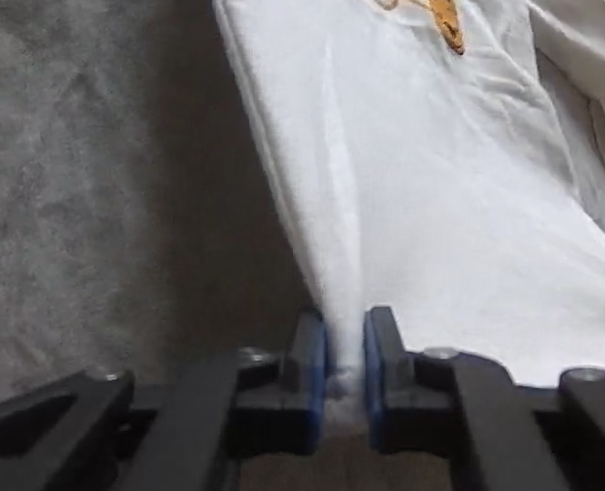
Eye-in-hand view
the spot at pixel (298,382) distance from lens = 109 mm
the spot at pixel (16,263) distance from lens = 202 mm
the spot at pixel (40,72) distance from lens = 225 mm
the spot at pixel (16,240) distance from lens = 203 mm
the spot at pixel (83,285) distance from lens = 217 mm
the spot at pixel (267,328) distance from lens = 265 mm
